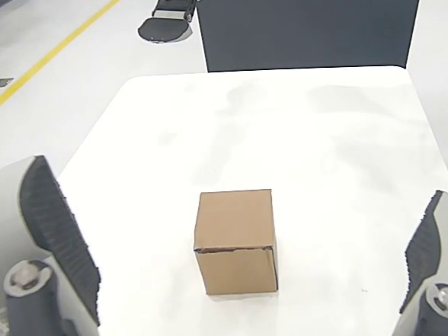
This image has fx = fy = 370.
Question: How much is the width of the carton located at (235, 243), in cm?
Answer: 8.0

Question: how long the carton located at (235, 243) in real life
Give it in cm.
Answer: 11.5

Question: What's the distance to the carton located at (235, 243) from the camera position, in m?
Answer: 0.356

